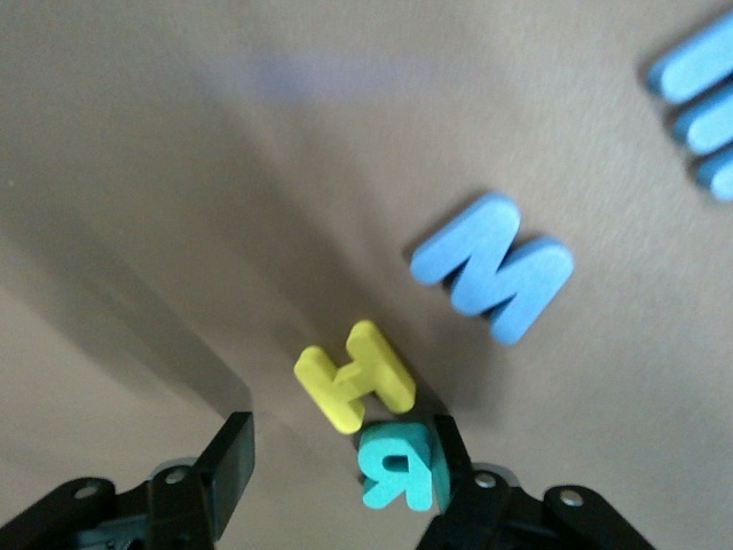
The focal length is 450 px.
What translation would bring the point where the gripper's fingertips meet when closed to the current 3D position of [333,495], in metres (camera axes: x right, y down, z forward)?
(-0.004, 0.021, 0.007)

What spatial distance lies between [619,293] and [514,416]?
0.168 feet

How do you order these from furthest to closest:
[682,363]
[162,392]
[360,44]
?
[162,392]
[682,363]
[360,44]

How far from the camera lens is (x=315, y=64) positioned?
11.0cm

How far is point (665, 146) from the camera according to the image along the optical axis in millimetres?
108

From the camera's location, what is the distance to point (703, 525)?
15.4cm

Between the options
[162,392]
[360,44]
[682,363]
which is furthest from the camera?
[162,392]

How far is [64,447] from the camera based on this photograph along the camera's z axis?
0.593 feet

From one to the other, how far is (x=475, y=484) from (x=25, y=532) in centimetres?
9.9

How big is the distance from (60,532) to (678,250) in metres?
0.160

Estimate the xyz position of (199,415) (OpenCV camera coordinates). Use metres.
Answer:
(-0.063, 0.050, 0.163)

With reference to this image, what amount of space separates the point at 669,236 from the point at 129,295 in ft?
0.531

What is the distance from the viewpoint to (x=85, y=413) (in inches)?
6.72

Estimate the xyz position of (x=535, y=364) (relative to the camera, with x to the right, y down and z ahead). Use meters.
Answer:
(0.051, 0.026, 0.137)

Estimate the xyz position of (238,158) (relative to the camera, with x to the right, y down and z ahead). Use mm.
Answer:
(-36, -34, 123)

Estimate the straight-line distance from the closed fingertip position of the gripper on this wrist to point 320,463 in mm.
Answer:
11

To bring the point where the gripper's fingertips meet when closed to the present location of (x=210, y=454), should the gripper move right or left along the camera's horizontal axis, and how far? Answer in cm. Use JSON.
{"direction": "left", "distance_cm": 3.5}

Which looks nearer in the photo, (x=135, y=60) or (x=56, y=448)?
(x=135, y=60)

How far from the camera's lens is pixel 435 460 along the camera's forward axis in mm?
145

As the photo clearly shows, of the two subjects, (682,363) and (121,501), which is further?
(682,363)

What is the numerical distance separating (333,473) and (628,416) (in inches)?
4.08

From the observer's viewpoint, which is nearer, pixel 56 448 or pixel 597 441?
pixel 597 441

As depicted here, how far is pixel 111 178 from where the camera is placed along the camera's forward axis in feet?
0.426

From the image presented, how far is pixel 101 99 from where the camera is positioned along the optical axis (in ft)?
0.396

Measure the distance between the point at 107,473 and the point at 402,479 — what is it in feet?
0.416

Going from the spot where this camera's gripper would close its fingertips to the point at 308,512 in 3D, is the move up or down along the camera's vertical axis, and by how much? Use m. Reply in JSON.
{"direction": "down", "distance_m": 0.031}

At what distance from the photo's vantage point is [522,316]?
4.86 inches
